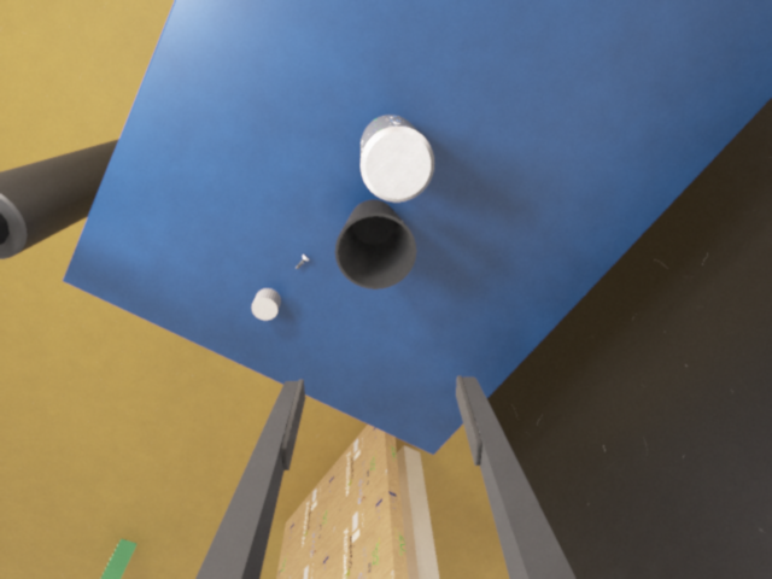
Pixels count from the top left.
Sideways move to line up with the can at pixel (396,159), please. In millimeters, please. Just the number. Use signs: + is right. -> 17
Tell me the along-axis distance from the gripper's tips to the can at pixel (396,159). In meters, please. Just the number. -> 0.256
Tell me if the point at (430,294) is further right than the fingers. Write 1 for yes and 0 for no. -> 1
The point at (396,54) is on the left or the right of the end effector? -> right
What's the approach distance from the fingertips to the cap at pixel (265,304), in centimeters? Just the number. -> 35.5
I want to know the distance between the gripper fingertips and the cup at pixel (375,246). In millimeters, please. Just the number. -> 378
